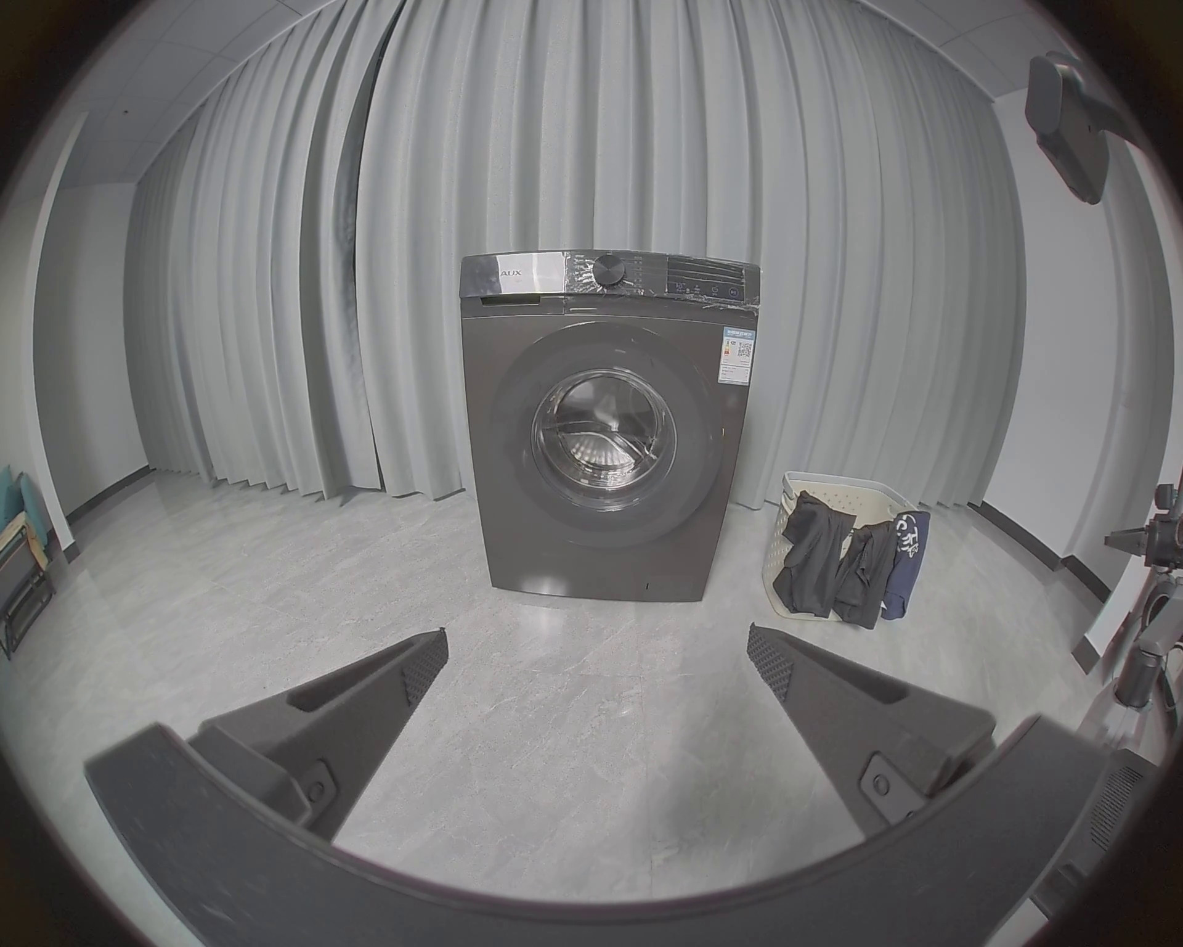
Using clock directions with 12 straight ahead, is the white laundry basket near 872,501 nearer 3 o'clock or 9 o'clock for someone behind the camera facing the same way?
Answer:
3 o'clock.
Measuring x from the photo's centre, increasing to the right, is the white laundry basket near 872,501's horizontal error positive or negative?
Answer:
Positive.
